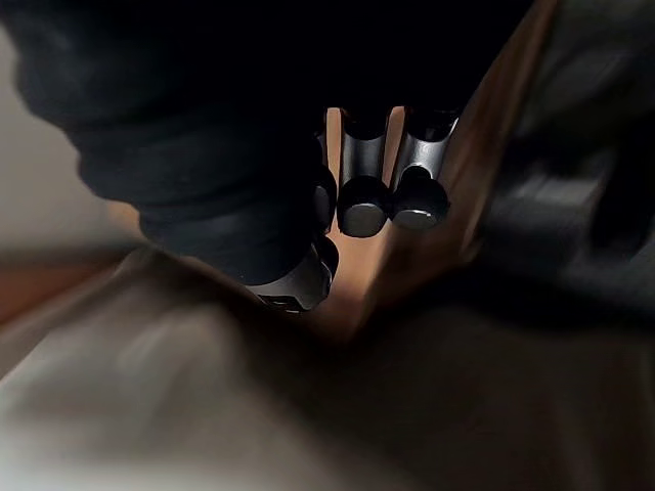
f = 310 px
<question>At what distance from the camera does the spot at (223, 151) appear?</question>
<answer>47 mm</answer>
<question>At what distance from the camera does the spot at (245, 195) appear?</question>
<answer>54 mm</answer>
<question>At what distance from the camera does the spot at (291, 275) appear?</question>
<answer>82 mm</answer>
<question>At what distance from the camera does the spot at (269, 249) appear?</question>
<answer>67 mm</answer>
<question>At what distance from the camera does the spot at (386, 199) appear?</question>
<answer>114 mm</answer>
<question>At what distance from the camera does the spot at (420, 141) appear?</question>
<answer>116 mm</answer>
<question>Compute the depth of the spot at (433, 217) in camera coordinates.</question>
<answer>107 mm</answer>
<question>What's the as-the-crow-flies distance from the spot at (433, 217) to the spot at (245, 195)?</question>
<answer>75 mm</answer>
